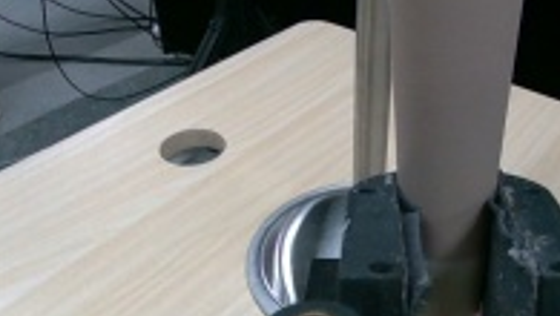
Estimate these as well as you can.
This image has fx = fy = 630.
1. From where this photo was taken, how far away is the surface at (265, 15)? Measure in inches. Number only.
58.9
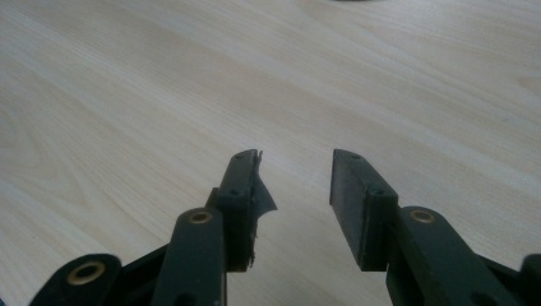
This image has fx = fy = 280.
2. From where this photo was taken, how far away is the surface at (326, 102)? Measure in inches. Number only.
6.7
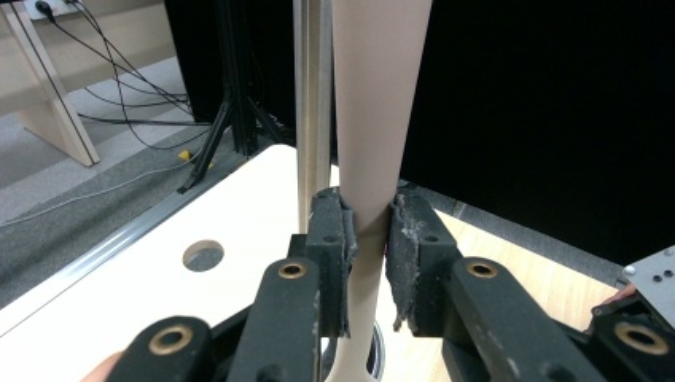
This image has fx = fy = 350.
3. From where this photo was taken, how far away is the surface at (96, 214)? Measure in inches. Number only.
49.8
